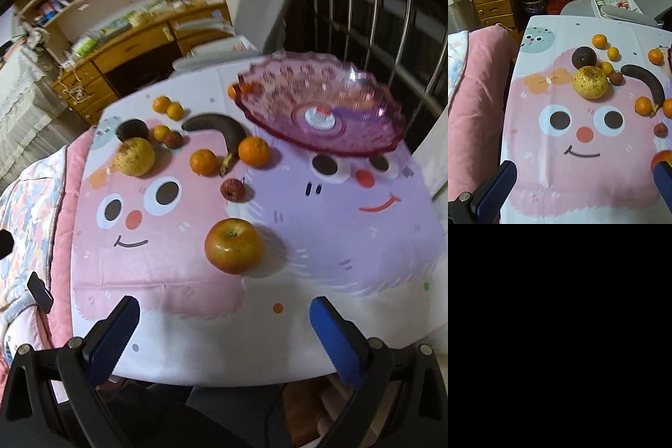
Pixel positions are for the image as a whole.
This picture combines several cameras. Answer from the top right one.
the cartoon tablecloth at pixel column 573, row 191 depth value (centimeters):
28.3
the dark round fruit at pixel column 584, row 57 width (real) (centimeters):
5.4
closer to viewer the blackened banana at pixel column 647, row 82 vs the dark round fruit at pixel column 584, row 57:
dark round fruit
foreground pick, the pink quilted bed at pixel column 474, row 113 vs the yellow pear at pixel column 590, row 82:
yellow pear
